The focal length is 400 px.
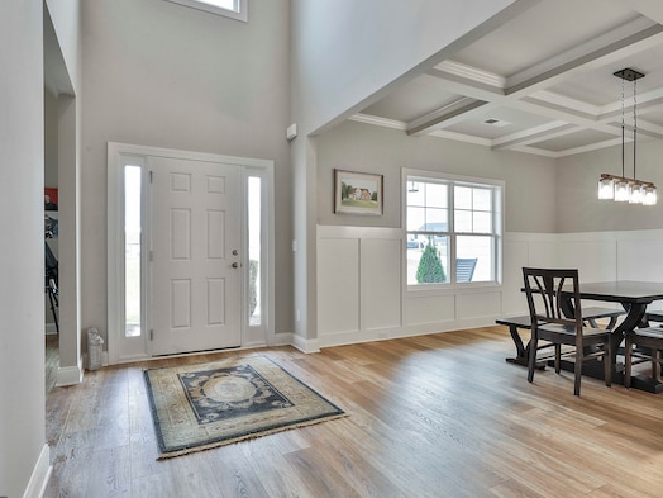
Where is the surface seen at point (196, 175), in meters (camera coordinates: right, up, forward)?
(-1.38, 0.75, 4.16)

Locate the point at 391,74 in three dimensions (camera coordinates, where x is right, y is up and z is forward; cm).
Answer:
(44, 128, 297)

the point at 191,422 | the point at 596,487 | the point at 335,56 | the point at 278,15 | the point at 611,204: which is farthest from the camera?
the point at 611,204

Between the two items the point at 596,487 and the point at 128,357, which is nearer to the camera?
the point at 596,487

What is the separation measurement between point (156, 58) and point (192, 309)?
2527 millimetres

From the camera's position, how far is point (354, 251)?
15.5ft

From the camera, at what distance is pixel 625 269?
5572 mm

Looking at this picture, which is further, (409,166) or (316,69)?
(409,166)

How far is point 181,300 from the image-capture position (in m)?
4.08

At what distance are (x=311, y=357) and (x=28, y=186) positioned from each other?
9.47 ft

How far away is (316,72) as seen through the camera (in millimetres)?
4068

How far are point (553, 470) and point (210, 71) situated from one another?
14.5 feet

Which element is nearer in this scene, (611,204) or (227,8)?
(227,8)

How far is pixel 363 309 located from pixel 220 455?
9.40 feet

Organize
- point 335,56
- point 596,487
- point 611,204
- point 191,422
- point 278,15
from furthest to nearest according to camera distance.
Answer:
point 611,204 → point 278,15 → point 335,56 → point 191,422 → point 596,487

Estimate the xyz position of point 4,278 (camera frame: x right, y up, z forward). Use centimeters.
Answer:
(-112, -10, 138)

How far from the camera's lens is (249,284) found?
441cm

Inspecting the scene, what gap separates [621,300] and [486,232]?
2.90 m

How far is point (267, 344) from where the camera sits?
14.7ft

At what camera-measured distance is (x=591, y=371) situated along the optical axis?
132 inches

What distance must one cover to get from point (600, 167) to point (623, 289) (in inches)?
123

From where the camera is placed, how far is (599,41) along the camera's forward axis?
3.07 m

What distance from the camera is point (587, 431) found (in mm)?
2349
